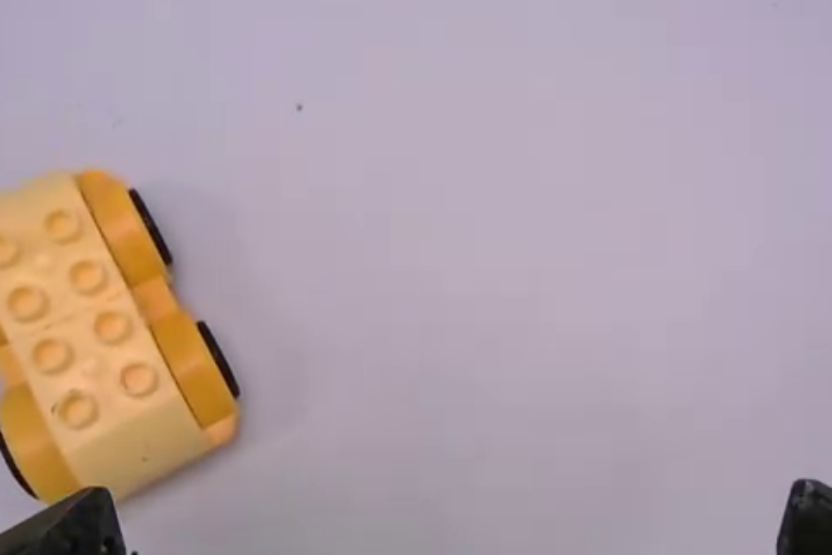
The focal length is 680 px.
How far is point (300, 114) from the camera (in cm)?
25.3
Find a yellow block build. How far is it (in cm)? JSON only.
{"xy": [50, 271], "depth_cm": 17.8}
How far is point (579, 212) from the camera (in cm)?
27.3
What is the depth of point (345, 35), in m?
0.268
